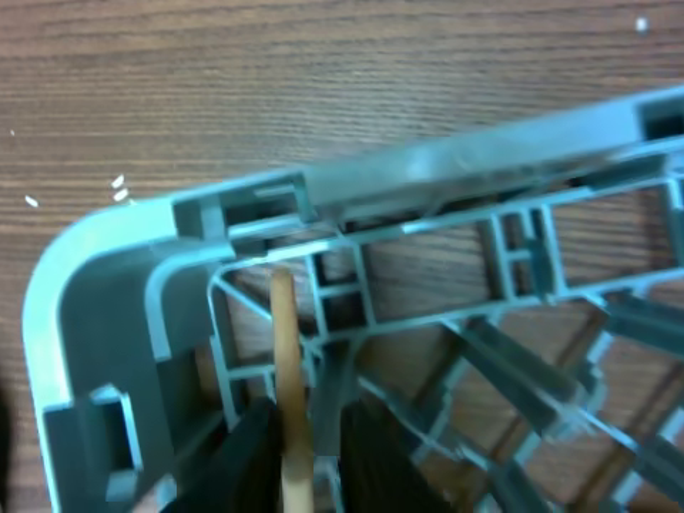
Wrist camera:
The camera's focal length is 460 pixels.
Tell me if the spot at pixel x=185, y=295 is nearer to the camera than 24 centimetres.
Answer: Yes
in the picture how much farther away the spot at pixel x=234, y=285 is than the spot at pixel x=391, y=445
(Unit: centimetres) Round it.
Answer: 12 centimetres
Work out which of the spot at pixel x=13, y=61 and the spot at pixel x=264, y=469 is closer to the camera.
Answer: The spot at pixel x=264, y=469
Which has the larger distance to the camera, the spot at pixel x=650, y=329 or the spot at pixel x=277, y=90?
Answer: The spot at pixel x=277, y=90
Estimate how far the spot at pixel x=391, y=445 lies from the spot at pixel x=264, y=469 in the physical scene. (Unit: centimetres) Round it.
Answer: 2 centimetres
